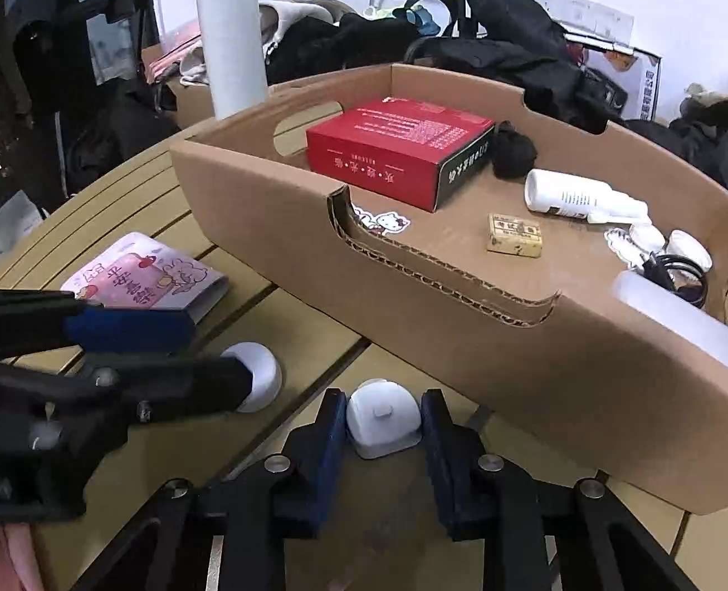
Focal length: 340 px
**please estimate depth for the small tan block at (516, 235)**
17.2 cm

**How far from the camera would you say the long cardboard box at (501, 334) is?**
8.9 cm

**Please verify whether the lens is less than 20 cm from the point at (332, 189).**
yep

